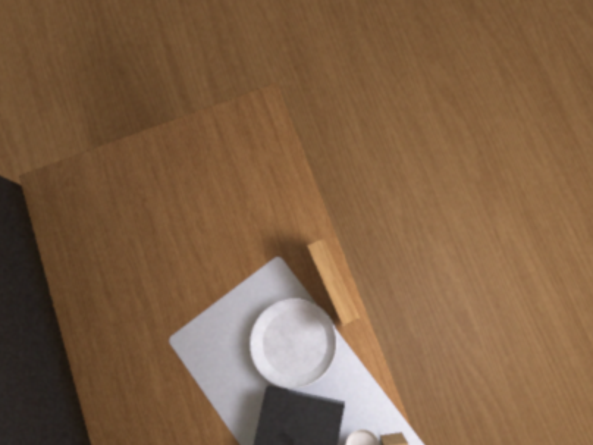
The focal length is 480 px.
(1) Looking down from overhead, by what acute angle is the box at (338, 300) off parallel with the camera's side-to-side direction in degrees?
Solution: ~67°
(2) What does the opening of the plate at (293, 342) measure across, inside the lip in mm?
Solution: ~201 mm
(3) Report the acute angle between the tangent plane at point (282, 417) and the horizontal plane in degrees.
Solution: ~0°
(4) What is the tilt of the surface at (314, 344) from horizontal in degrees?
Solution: ~0°
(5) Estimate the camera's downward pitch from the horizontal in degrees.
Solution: ~76°
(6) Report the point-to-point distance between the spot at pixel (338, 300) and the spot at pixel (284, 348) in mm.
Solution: ~194 mm
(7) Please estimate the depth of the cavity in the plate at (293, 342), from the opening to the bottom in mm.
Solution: ~21 mm
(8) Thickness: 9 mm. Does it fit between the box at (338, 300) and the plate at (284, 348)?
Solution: yes
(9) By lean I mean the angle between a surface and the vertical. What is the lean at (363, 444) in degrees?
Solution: ~90°
